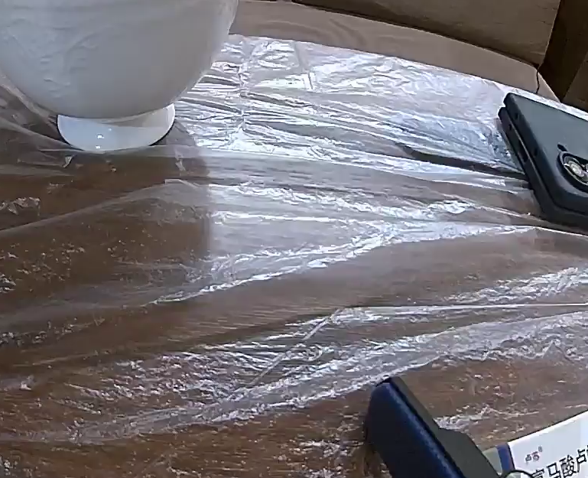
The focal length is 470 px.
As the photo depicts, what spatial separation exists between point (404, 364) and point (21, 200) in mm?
125

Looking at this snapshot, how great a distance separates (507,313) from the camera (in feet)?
0.467

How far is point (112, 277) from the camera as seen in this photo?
11.9 cm

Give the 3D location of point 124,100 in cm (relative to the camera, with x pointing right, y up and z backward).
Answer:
(-5.0, 4.3, -13.2)

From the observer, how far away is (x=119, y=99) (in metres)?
0.130

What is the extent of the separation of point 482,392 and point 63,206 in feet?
0.450

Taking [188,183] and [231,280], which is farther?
[188,183]

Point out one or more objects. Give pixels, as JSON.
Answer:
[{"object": "white footed bowl", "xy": [106, 13]}, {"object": "clear crinkled plastic sheet", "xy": [251, 249]}]

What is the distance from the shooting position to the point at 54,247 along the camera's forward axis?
0.121 meters

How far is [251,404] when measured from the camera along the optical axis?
10.7 cm

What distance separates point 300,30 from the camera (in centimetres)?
116.8

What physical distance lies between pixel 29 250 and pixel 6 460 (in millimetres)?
61

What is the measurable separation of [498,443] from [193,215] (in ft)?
0.369

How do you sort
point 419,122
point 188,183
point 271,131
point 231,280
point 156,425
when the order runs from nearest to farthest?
1. point 156,425
2. point 231,280
3. point 188,183
4. point 271,131
5. point 419,122

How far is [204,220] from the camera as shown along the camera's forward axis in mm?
139

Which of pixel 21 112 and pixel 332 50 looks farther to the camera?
pixel 332 50

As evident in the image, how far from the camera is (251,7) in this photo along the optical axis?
1203mm

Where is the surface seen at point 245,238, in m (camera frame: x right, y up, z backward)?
(-0.014, 0.000, -0.138)
